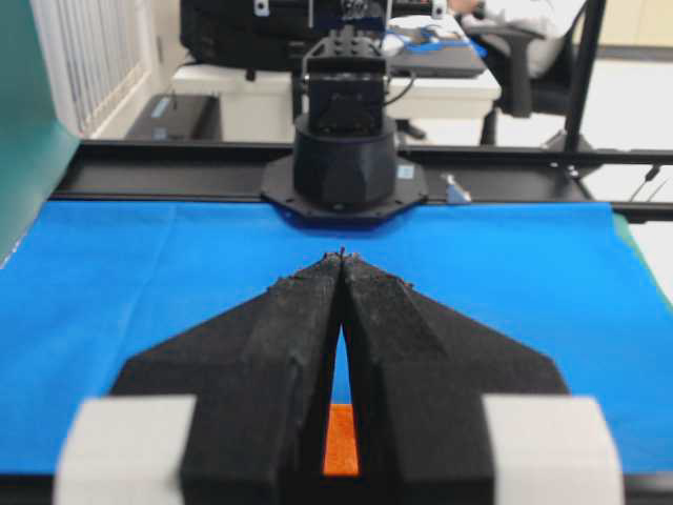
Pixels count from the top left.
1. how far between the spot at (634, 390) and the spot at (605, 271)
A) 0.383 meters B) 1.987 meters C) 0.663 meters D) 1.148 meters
C) 0.663 meters
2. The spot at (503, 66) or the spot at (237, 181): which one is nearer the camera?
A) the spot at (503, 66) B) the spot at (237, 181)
B) the spot at (237, 181)
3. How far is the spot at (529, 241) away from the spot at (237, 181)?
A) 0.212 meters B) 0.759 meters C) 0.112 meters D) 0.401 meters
D) 0.401 meters
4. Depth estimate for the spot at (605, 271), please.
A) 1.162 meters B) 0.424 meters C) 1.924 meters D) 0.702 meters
D) 0.702 meters
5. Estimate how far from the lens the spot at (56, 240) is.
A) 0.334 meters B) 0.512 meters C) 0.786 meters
C) 0.786 meters
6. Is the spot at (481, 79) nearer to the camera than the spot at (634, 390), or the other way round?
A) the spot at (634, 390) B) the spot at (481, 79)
A) the spot at (634, 390)
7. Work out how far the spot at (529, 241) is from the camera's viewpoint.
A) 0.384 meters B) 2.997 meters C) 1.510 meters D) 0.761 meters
D) 0.761 meters
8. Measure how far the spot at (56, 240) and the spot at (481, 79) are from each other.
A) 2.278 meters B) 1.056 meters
B) 1.056 meters
